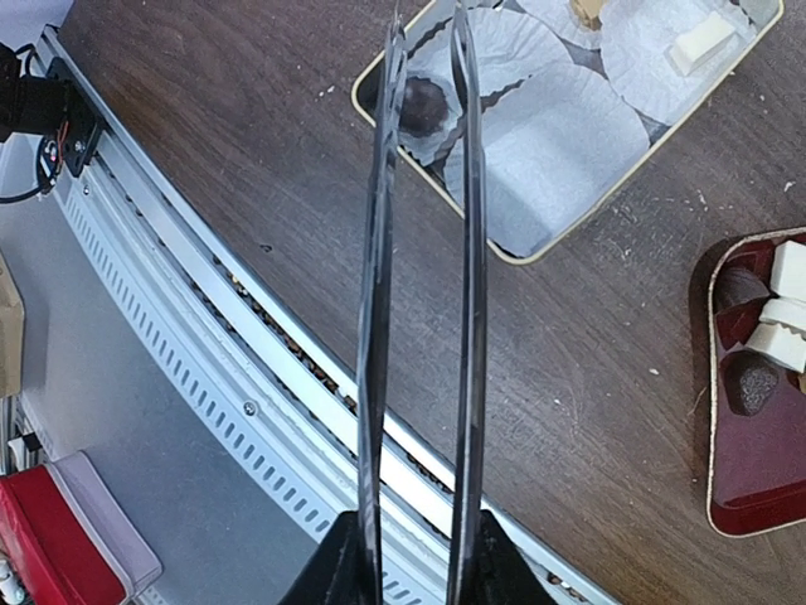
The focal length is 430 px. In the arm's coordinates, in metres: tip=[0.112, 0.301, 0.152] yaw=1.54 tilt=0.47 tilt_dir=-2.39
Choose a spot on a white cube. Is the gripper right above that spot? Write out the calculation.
White cube: at (699, 44)
Where the gripper would land: (503, 377)
Error right in the image ≈ 0.109 m
Error up in the image ≈ 0.168 m
Image right, in the arm's axes = (cos(yaw), sin(yaw)) = (cos(1.54), sin(1.54)) = (0.031, 1.000)
Image up, in the arm's axes = (-sin(yaw), cos(yaw)) = (-1.000, 0.031)
Move = error right × image right + error up × image up = 0.109 × (0.031, 1.000) + 0.168 × (-1.000, 0.031) = (-0.165, 0.114) m
New position = tip + move = (0.112, 0.301) + (-0.165, 0.114) = (-0.053, 0.415) m
Length of the move = √((-0.165)² + 0.114²) = 0.201 m
Lined up (within 0.02 m)? 0.201 ≥ 0.02, so no
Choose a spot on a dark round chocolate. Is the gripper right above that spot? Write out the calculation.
Dark round chocolate: at (422, 103)
Where the gripper would land: (503, 377)
Error right in the image ≈ -0.032 m
Error up in the image ≈ 0.142 m
Image right, in the arm's axes = (cos(yaw), sin(yaw)) = (cos(1.54), sin(1.54)) = (0.031, 1.000)
Image up, in the arm's axes = (-sin(yaw), cos(yaw)) = (-1.000, 0.031)
Move = error right × image right + error up × image up = -0.032 × (0.031, 1.000) + 0.142 × (-1.000, 0.031) = (-0.143, -0.028) m
New position = tip + move = (0.112, 0.301) + (-0.143, -0.028) = (-0.031, 0.273) m
Length of the move = √((-0.143)² + (-0.028)²) = 0.146 m
Lined up (within 0.02 m)? 0.146 ≥ 0.02, so no
